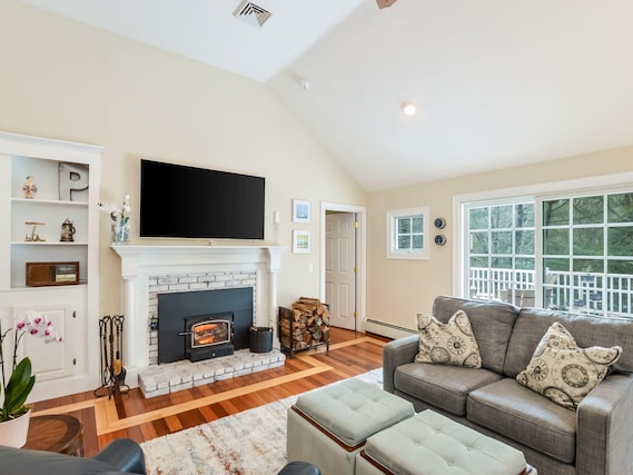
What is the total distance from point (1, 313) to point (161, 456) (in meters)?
1.95

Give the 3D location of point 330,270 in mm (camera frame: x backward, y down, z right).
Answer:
(-6026, 603, 258)

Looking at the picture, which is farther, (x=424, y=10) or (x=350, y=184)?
(x=350, y=184)

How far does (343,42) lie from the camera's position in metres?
3.39

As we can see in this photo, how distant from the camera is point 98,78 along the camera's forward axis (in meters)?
3.31

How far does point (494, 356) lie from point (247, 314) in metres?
2.80

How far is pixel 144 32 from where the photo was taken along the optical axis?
3.38 meters

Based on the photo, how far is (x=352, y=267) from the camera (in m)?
5.73

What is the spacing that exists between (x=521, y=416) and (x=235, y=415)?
6.88ft

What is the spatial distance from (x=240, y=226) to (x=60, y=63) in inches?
93.4

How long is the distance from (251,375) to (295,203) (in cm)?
234

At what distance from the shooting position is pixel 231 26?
130 inches

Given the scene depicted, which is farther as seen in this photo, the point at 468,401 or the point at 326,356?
the point at 326,356

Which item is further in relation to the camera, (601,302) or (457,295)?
(457,295)

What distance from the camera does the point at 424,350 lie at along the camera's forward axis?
278 cm

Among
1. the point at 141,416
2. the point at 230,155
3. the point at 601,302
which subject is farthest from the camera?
the point at 230,155

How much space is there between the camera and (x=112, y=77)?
3.39m

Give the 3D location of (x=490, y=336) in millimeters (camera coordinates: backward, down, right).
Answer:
(-2703, 797, 1396)

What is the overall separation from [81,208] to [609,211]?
5231mm

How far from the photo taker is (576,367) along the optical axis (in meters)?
2.07

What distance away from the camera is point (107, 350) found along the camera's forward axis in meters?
3.31

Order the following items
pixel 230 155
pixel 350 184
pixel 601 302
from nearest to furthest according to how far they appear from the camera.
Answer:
pixel 601 302
pixel 230 155
pixel 350 184

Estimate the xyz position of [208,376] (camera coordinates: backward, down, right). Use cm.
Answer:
(-342, 144, -112)
